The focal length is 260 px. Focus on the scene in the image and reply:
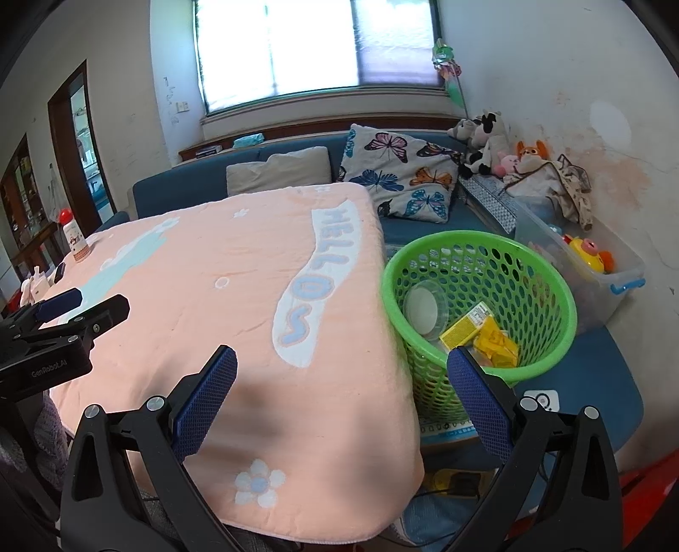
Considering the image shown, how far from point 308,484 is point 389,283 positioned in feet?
0.789

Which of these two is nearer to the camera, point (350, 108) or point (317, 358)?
point (317, 358)

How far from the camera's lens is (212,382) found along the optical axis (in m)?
0.083

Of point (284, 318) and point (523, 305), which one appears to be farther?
point (523, 305)

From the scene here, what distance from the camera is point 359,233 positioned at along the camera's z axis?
453 mm

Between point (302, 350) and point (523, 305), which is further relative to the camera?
point (523, 305)

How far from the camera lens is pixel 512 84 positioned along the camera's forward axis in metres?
0.821

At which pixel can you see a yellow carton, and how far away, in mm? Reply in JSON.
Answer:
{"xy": [466, 329], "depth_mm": 388}

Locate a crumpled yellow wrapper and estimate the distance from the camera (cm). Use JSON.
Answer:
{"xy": [498, 345], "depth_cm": 33.5}

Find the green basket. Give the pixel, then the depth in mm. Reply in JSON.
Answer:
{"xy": [547, 271], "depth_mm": 306}

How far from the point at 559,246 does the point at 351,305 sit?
1.913 feet

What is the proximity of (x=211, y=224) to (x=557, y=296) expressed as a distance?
70.3cm

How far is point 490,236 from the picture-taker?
382mm

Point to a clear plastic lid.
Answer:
(424, 308)

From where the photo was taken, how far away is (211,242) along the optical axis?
0.492m

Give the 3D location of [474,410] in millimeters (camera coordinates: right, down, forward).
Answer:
(49, 51, 78)

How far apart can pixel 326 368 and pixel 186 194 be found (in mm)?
1619

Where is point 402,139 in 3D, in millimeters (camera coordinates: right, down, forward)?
(303, -675, 1172)

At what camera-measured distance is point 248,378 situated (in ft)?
0.782

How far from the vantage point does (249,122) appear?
1807mm

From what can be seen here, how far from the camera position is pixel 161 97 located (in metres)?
1.190
